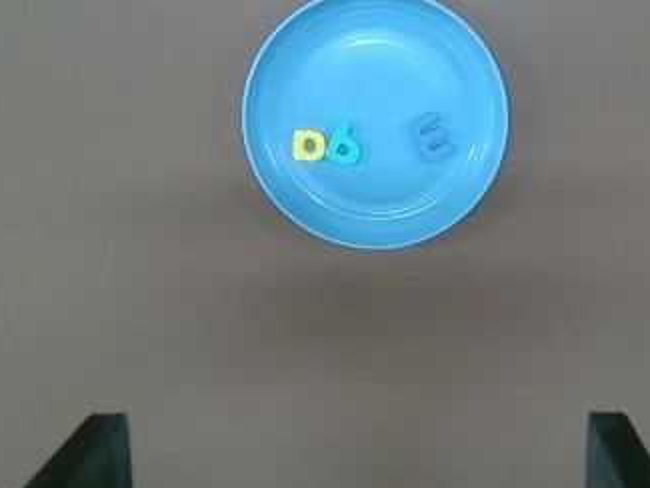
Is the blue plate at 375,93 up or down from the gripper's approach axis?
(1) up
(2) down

1

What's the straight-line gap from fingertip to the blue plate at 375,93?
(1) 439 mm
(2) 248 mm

1

